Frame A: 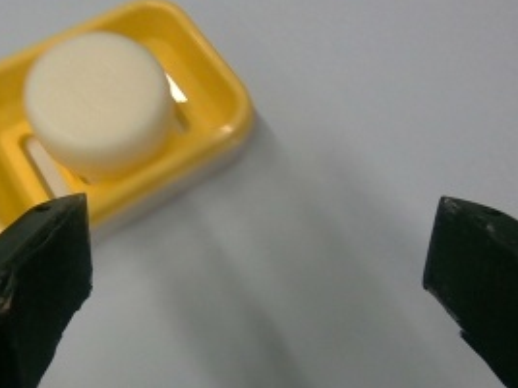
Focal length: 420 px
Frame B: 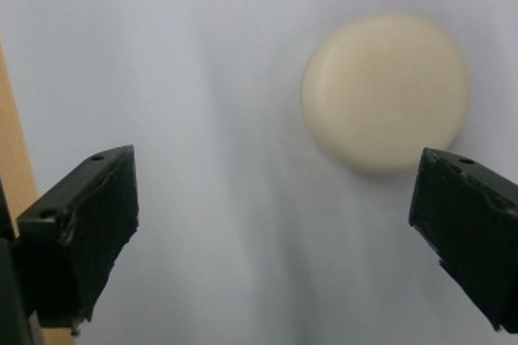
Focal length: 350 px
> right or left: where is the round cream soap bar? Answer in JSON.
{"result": "right"}
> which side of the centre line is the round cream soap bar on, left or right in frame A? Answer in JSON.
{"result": "left"}
